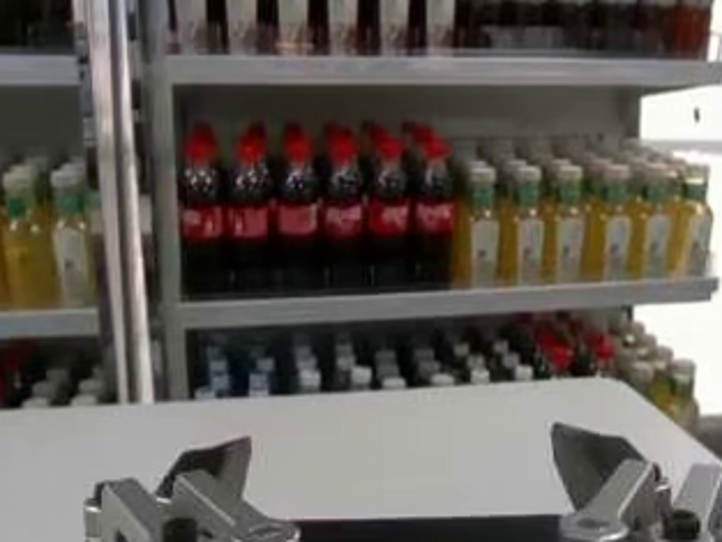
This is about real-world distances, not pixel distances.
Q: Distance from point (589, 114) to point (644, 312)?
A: Point (589, 114) lies at a distance from point (644, 312) of about 55.6 cm.
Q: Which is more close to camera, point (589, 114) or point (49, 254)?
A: Of point (49, 254) and point (589, 114), the one nearer the lens is point (49, 254).
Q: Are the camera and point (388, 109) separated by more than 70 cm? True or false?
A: true
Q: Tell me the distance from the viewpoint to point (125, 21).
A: Point (125, 21) is at a depth of 97.1 cm.
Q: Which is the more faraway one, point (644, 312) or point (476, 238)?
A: Of point (644, 312) and point (476, 238), the one farther from the camera is point (644, 312).
